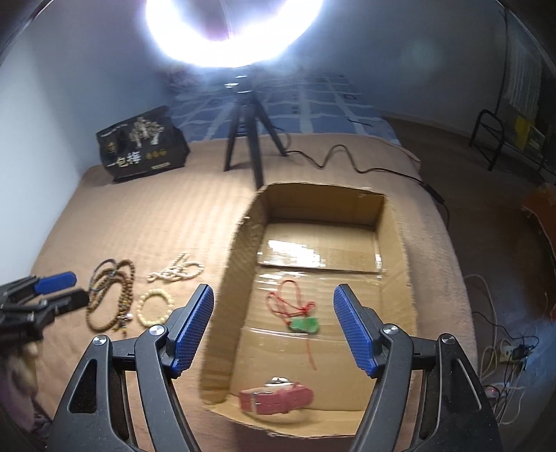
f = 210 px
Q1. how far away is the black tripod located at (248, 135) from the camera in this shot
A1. 12.5 inches

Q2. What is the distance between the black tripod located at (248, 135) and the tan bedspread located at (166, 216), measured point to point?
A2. 7.9 inches

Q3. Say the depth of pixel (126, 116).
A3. 26.8 inches

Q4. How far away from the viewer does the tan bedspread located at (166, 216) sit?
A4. 14.0 inches

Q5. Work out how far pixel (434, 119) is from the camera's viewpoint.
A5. 47.3 inches

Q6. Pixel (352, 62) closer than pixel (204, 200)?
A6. No

